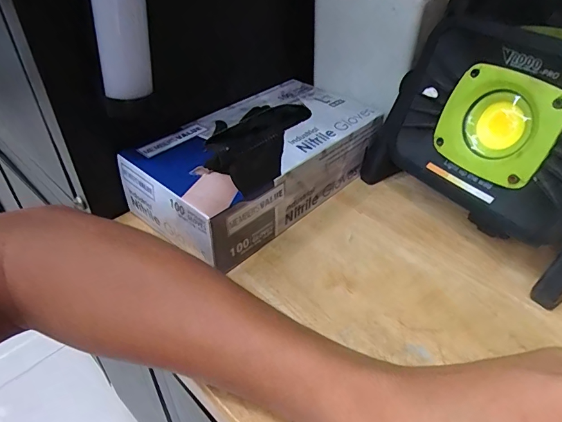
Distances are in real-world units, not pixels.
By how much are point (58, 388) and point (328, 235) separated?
110.2 centimetres

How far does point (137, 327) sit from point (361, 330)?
146 mm

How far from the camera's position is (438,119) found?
1.106ft

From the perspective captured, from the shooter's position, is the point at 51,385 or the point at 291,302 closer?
the point at 291,302

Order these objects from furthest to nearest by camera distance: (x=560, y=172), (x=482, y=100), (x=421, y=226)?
(x=421, y=226) → (x=482, y=100) → (x=560, y=172)

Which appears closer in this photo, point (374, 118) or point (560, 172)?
point (560, 172)

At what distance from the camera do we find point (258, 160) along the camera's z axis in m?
0.323

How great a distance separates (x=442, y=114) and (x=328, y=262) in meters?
0.154

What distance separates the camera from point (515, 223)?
0.294 m

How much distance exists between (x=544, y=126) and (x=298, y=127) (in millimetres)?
187

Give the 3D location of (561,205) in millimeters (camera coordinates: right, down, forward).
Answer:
(187, -4, 270)

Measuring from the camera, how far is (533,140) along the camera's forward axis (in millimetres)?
282

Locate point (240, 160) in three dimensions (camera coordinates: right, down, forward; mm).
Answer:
(-32, -40, 319)

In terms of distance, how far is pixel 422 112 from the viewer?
0.346 m

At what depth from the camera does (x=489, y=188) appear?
31.3 cm

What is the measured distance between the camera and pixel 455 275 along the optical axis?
0.316 meters

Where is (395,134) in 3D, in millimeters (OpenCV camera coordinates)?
(105, -70, 371)

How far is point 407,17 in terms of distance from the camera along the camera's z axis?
13.70 inches

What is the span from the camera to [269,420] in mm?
232

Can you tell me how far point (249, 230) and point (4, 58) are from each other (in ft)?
0.936

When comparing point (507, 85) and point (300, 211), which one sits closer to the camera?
point (507, 85)

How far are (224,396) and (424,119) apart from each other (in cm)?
26.7

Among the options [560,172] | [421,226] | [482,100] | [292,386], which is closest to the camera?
[292,386]
